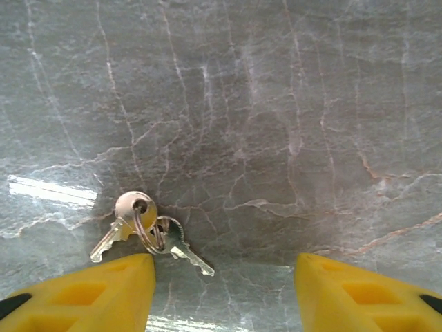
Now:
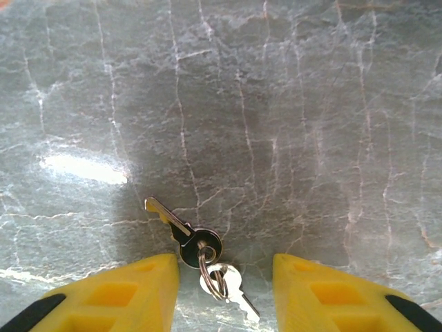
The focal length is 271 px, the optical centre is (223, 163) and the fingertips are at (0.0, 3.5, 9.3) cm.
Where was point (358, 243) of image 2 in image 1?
[303, 178]
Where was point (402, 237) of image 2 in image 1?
[345, 168]
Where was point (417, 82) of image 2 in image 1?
[338, 3]
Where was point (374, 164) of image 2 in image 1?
[308, 91]
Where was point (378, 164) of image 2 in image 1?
[311, 91]
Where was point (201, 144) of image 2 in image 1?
[129, 74]
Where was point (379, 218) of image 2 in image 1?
[320, 149]
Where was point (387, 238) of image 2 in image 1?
[331, 170]
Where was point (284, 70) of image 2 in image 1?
out of view
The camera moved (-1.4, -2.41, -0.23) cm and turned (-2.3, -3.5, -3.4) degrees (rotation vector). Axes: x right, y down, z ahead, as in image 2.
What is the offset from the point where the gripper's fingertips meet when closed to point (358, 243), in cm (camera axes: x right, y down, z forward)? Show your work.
Same point in image 1: (303, 178)
Lens distortion: small
Without the rotation = (303, 178) rotated by (2.3, 3.5, 3.4) degrees = (320, 173)
Parallax in y = 173 − 243 = -70 px
Pixels from centre = 173 − 163 = 10 px
Depth = (focal length × move down − pixels from centre × move ahead) / parallax = (271 × (-2.41) − 10 × (-0.23)) / (-70) = (-653.11 − (-2.3)) / (-70) = -650.81 / (-70) = 9.3 cm
Right of the camera = (x − centre x) × depth / focal length = (358 − 223) × 9.3 / 271 = 4.6 cm
Down from the camera = (y − centre y) × depth / focal length = (243 − 163) × 9.3 / 271 = 2.7 cm
From the fingertips = (right, down, depth) − fingertips = (4.6, 2.7, 9.3) − (0.0, 3.5, 9.3) = (4.6, -0.8, 0.0) cm
Between the fingers? maybe
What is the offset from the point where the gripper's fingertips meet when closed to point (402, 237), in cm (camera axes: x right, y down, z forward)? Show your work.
Same point in image 1: (345, 168)
Lens distortion: small
Without the rotation = (345, 168) rotated by (2.3, 3.5, 3.4) degrees = (365, 165)
Parallax in y = 165 − 237 = -72 px
Pixels from centre = 165 − 163 = 2 px
Depth = (focal length × move down − pixels from centre × move ahead) / parallax = (271 × (-2.41) − 2 × (-0.23)) / (-72) = (-653.11 − (-0.46)) / (-72) = -652.65 / (-72) = 9.1 cm
Right of the camera = (x − centre x) × depth / focal length = (402 − 223) × 9.1 / 271 = 6.0 cm
Down from the camera = (y − centre y) × depth / focal length = (237 − 163) × 9.1 / 271 = 2.5 cm
From the fingertips = (right, down, depth) − fingertips = (6.0, 2.5, 9.1) − (0.0, 3.5, 9.3) = (6.0, -1.0, -0.2) cm
Between the fingers? no
